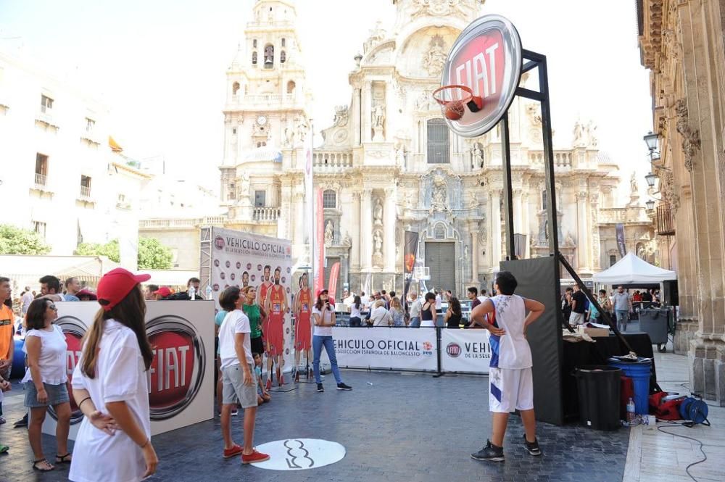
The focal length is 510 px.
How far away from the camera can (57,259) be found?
23203mm

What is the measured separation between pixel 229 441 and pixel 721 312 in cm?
844

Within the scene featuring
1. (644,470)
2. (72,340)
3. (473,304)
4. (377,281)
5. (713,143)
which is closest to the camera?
(644,470)

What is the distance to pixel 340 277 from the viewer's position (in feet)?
105

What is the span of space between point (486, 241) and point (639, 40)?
55.8 ft

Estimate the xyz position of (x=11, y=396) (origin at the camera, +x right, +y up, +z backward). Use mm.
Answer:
(-6508, -2888, -9445)

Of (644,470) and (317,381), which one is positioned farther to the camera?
(317,381)

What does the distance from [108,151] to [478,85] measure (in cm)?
3373

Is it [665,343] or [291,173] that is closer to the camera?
[665,343]

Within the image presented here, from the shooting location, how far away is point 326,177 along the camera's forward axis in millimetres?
33094

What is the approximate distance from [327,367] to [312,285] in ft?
7.78

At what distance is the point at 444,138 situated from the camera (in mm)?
34406

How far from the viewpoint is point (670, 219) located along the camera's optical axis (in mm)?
20062

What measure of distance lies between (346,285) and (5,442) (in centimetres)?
2473

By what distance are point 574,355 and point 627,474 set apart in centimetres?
242

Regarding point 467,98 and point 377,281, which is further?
point 377,281

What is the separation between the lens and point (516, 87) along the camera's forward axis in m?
7.13

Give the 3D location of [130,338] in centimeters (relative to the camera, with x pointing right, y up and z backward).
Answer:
(-124, -52, -273)

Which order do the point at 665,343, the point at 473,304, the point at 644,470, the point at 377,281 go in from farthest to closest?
the point at 377,281 > the point at 665,343 > the point at 473,304 > the point at 644,470

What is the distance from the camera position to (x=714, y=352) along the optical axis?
28.5 feet

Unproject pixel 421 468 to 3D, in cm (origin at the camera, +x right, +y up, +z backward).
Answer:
(63, -241, -540)

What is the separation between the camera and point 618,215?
113 feet

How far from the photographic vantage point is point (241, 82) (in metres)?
54.8
